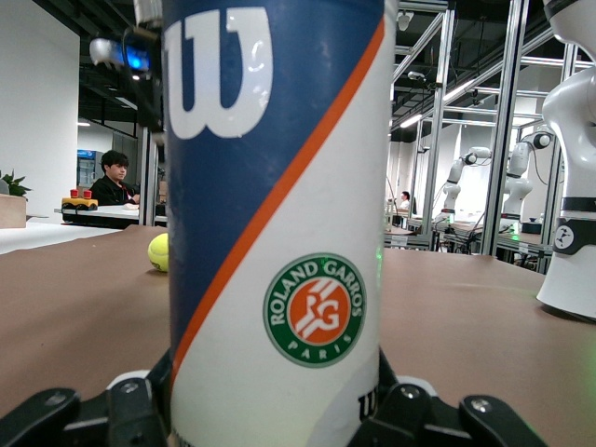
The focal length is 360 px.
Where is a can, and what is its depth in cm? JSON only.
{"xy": [277, 84], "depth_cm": 8.1}
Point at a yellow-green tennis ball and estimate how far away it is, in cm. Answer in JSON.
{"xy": [158, 247], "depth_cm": 59.8}
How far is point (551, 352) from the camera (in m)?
0.401
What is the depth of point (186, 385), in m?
0.099
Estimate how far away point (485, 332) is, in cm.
44.7
